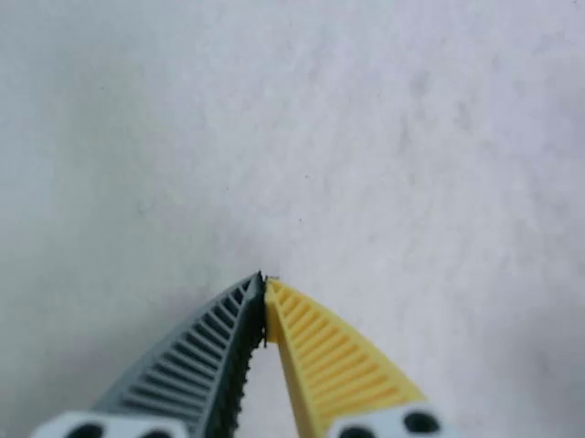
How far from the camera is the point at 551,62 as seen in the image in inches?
6.55

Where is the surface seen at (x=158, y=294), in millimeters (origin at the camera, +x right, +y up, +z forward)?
(-51, -28, 156)

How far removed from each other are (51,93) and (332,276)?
0.144m

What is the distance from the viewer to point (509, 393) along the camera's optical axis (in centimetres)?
14.0

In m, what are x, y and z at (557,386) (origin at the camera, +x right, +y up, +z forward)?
(0.089, -0.056, 0.139)

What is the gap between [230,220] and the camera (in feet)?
0.526

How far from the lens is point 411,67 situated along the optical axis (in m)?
0.170

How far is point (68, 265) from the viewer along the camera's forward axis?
161mm

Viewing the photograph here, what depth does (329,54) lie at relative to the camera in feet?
0.571

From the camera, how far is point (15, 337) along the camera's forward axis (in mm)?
154

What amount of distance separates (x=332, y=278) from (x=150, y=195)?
7.9 cm

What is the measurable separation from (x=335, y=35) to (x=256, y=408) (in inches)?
5.95

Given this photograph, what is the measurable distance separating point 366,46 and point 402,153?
1.96 inches

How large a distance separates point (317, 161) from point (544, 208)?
3.38 inches

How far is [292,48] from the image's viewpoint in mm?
176

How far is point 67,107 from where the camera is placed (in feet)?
0.581

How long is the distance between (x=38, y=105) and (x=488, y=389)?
20.9 cm

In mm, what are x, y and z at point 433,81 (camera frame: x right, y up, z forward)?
(57, 57, 168)
